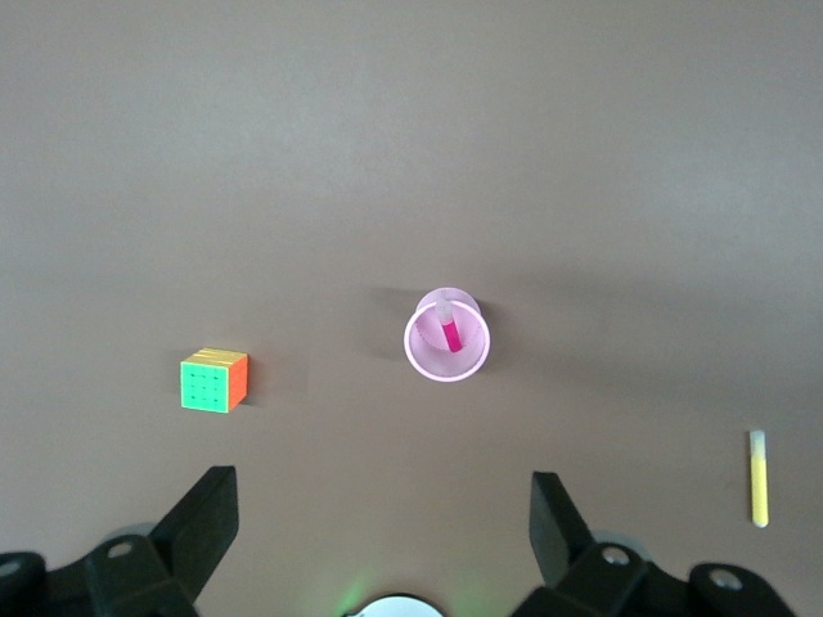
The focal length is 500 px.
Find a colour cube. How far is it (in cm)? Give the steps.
Pixel: (212, 373)
Opposite edges: (214, 348), (214, 411)
Size in pixels = 411 - 348 = 63 px
Physical size ≈ 8.2 cm
Distance from the camera = focal length × physical size / size in pixels = 500 × 8.2 / 63 = 65.1 cm
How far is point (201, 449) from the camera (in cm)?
69.2
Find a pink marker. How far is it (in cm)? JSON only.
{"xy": [444, 307], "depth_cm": 51.4}
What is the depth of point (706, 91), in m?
0.542
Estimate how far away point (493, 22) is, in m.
0.545
